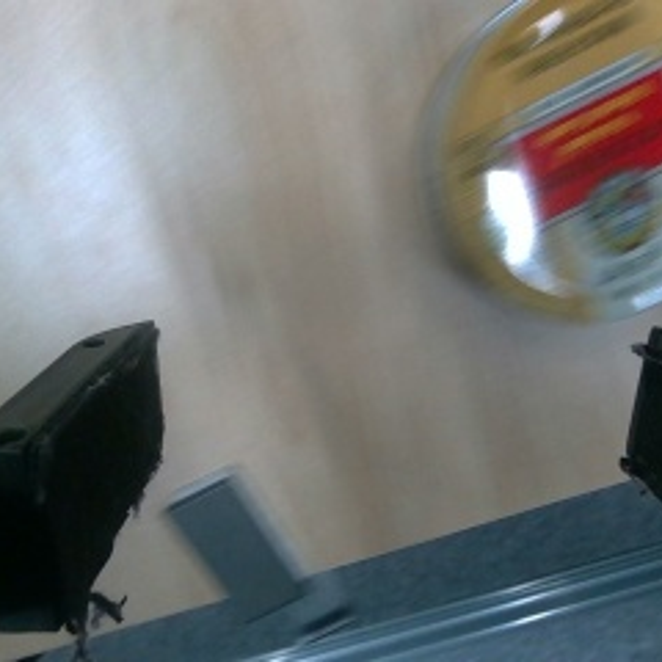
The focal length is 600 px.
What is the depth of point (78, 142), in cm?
13.2
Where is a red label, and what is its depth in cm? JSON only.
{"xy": [619, 136], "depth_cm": 12.1}
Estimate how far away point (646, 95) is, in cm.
11.9
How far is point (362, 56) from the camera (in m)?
0.133
